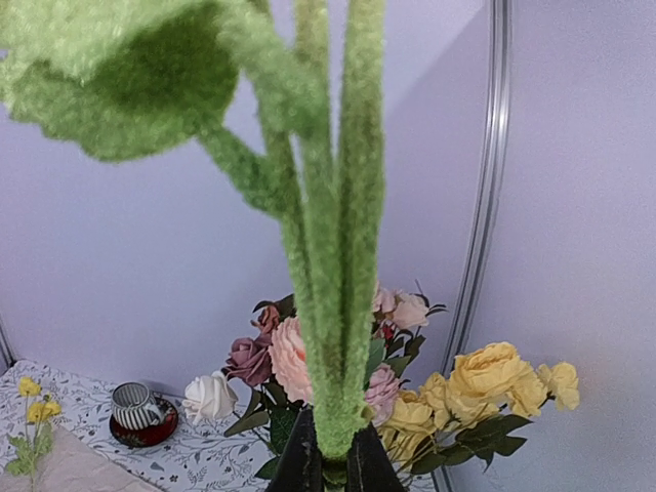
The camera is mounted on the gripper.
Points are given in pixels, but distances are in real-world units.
Query: What's the straight distance from the spot at pixel (421, 227) over to the spot at pixel (474, 295)?
Result: 6.6 inches
Query: What depth does the camera see the spot at pixel (488, 322) at?
Result: 22.0 inches
Query: What's the depth of the spot at pixel (425, 245) in this frame?
Result: 24.3 inches
Query: I want to know how far the spot at pixel (236, 238) is from the camera.
Result: 24.1 inches
Query: What depth does the camera see the spot at pixel (405, 148) at?
Result: 22.2 inches
Query: Any idea how far the spot at pixel (112, 429) is from the spot at pixel (236, 238)?
Result: 19.6 inches
